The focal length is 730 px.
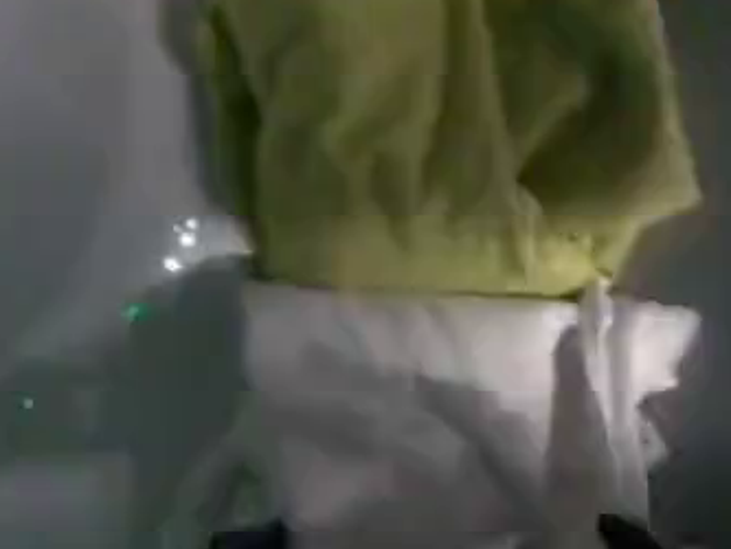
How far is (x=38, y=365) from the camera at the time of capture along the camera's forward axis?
0.168m

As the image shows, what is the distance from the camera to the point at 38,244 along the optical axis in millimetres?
166

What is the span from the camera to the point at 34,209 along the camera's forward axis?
0.165 m

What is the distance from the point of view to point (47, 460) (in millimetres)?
168

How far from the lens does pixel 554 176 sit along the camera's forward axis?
0.173 meters

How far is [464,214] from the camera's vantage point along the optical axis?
162mm

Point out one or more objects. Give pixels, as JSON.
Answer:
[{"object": "yellow-green cloth", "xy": [435, 88]}, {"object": "white cloth", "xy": [446, 449]}]

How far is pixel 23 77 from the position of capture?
16.1 cm

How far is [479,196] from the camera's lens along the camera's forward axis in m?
0.161
